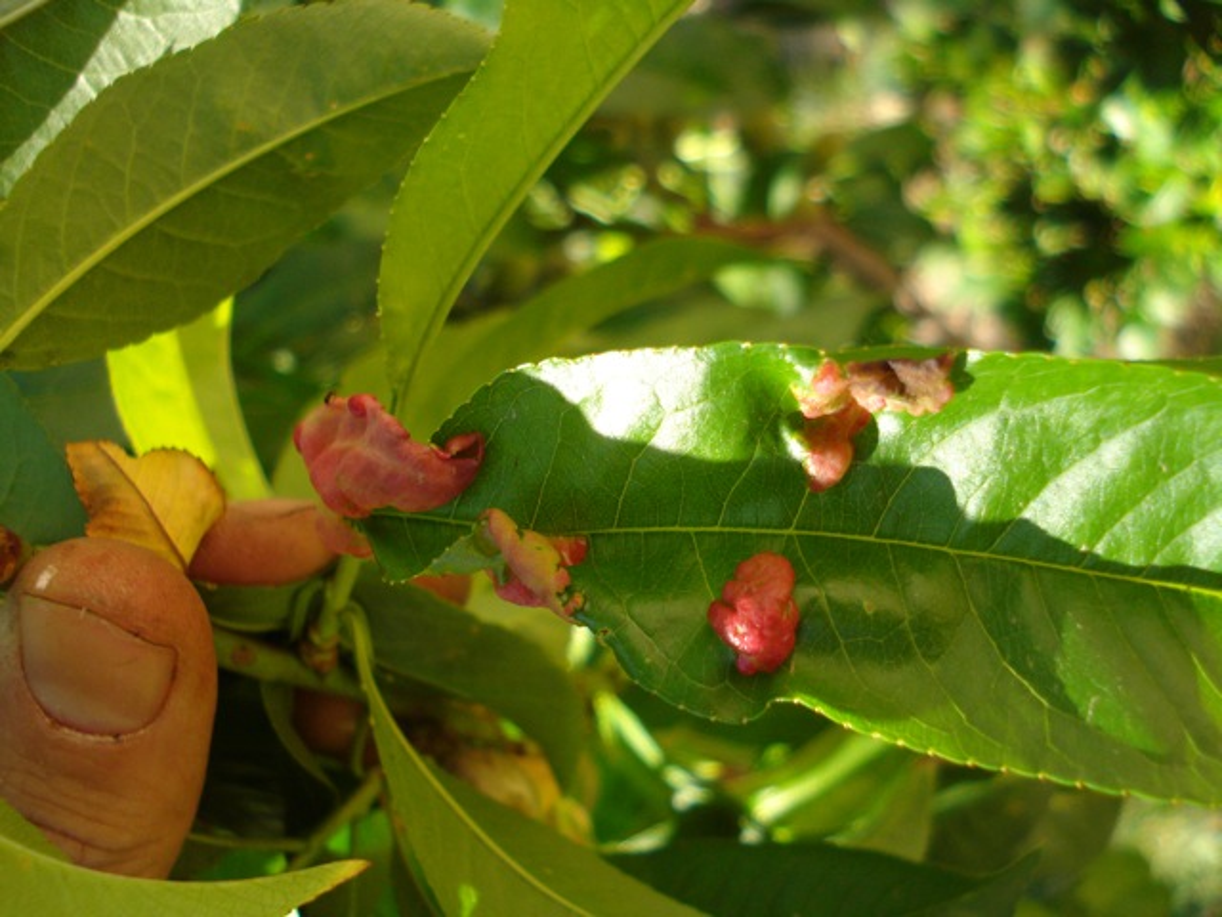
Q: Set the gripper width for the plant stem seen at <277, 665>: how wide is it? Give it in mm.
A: about 3 millimetres
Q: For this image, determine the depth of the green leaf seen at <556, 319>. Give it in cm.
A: about 24.7 centimetres
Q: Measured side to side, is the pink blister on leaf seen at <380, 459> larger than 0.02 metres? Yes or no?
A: no
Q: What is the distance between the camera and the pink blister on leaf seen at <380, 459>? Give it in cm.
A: about 18.1 centimetres
